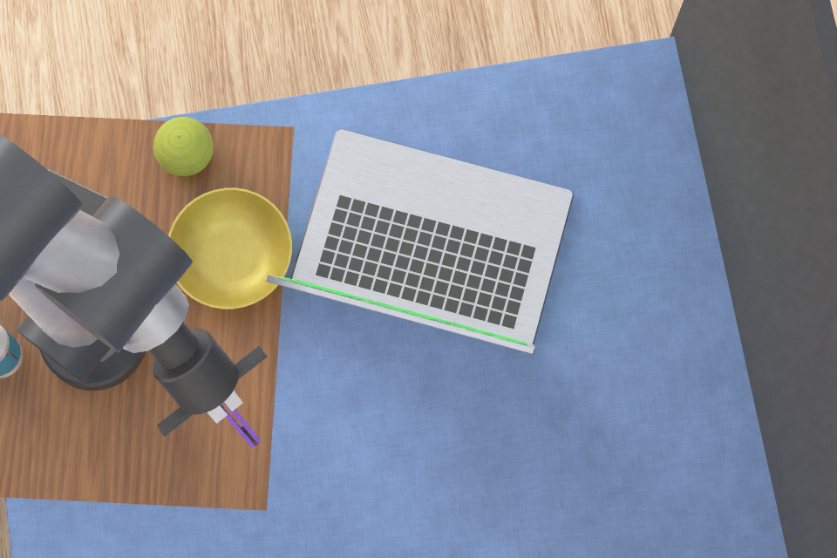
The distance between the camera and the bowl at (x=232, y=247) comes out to 2.17 m.
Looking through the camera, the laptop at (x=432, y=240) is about 2.16 m away.
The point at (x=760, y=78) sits 1.84 m from the camera.
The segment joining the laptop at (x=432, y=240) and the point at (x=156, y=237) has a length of 0.65 m.
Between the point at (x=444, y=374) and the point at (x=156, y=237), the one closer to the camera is the point at (x=156, y=237).
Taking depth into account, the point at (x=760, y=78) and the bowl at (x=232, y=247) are 0.72 m apart.
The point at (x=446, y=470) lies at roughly 2.10 m from the camera.
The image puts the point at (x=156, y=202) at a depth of 2.18 m.
